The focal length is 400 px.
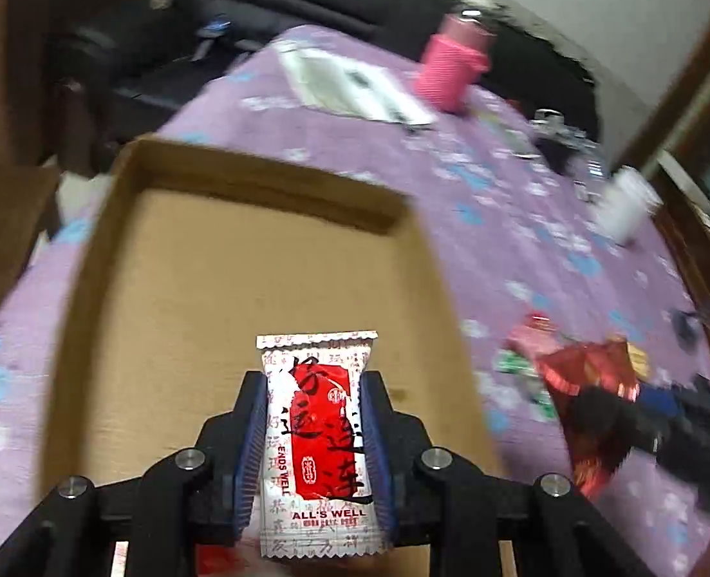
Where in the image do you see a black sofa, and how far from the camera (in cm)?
(317, 8), 115.2 cm

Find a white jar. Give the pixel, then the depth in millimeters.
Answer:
[625, 210], 498 millimeters

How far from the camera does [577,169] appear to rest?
63.5 centimetres

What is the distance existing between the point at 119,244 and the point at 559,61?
5.706 ft

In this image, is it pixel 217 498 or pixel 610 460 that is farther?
pixel 610 460

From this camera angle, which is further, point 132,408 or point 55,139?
point 55,139

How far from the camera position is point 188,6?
1.064 meters

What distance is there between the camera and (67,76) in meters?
0.831

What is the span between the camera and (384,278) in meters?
0.279

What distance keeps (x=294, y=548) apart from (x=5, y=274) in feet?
1.921

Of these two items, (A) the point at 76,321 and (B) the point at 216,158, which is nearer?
(A) the point at 76,321

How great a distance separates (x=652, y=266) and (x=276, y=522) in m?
0.745

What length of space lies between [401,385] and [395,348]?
0.025 m

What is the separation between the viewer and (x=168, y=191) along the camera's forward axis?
235 millimetres

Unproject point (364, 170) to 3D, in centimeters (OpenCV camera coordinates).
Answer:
(0.9, -10.8, 35.3)

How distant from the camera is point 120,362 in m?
0.162

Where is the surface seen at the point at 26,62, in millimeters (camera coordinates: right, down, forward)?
(-923, -657, 698)

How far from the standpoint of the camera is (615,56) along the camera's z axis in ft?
4.322

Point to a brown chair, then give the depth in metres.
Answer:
(59, 27), 0.737 metres

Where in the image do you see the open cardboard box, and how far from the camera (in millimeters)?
(246, 284), 222 millimeters

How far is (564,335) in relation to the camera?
33.7cm
